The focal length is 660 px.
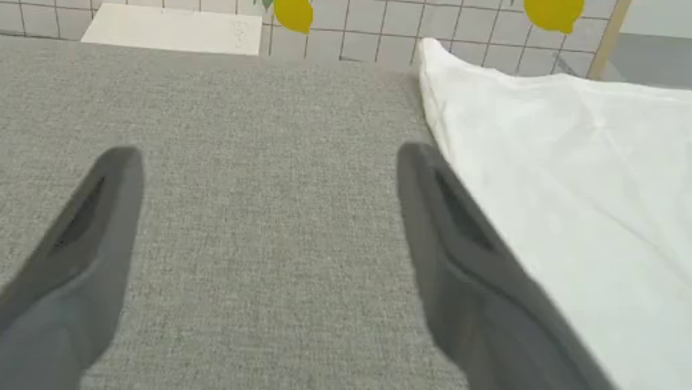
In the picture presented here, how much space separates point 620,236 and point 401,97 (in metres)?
0.123

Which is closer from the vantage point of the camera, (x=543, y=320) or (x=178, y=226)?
(x=543, y=320)

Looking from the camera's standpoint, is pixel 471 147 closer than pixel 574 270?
No

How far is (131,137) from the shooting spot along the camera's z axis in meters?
0.283

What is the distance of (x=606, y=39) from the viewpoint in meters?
0.935

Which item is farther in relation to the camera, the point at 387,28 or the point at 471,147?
the point at 387,28

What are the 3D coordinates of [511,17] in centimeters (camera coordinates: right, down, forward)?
(22.2, -24.2, 90.5)

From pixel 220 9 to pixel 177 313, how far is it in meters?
0.721

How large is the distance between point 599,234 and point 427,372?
10.3cm

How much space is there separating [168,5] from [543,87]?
62.7cm

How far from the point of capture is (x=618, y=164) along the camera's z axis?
317 millimetres

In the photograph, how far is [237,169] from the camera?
27.4 centimetres

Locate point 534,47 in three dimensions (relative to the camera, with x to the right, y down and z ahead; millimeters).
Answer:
(259, -208, 937)

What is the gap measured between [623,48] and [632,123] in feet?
2.963

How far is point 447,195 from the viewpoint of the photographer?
102 mm

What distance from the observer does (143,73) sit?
0.331m

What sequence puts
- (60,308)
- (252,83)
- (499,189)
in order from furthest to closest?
(252,83), (499,189), (60,308)

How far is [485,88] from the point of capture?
14.15 inches

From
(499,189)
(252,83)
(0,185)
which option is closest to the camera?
(0,185)

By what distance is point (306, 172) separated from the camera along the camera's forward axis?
27.9 cm

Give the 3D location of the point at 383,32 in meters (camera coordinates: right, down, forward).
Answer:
(0.052, -0.226, 0.904)

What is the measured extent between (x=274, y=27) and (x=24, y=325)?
85.4cm

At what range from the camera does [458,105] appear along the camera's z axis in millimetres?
335
